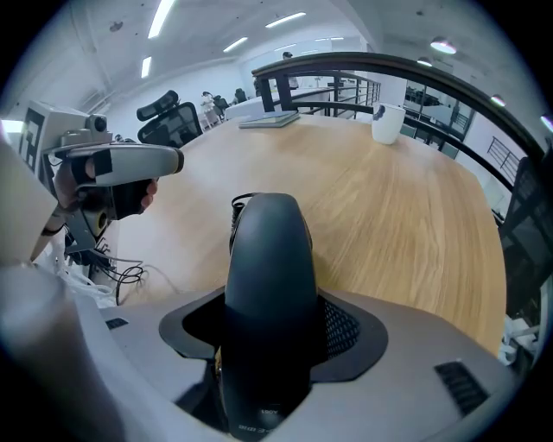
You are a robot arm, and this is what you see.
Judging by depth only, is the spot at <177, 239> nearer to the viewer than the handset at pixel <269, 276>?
no
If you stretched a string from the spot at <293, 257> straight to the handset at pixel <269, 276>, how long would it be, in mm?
20 mm
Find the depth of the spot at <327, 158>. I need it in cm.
22.9 cm
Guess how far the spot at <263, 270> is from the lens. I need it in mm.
76 mm
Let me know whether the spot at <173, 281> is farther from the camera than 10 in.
no
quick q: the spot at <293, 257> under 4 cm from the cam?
no
